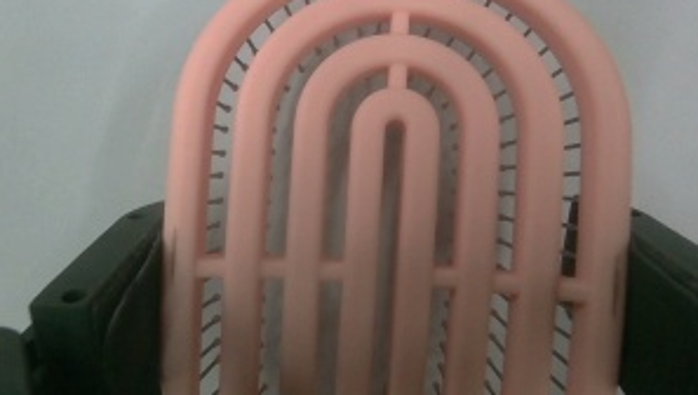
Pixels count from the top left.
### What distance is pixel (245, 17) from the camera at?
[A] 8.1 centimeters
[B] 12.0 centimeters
[A]

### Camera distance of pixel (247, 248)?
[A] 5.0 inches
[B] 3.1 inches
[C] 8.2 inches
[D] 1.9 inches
[B]

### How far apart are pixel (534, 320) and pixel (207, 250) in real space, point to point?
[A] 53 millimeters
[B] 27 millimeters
[A]

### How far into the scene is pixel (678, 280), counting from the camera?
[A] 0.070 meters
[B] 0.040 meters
[A]

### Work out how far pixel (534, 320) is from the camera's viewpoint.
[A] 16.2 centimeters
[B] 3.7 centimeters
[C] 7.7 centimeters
[C]

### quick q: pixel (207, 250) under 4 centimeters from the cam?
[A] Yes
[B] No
[B]

